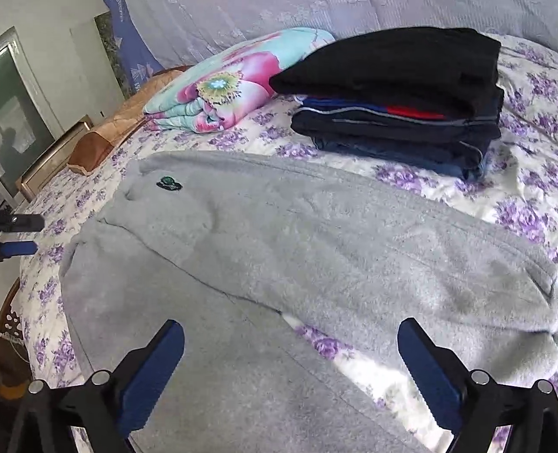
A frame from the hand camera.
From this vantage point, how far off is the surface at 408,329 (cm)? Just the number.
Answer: 9.1
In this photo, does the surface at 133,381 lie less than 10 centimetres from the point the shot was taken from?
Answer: Yes
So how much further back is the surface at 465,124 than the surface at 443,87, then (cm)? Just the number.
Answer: 3.4
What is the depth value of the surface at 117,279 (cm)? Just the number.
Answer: 29.0
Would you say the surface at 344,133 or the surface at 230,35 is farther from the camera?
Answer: surface at 230,35
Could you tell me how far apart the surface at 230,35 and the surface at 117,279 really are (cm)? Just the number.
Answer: 87.7
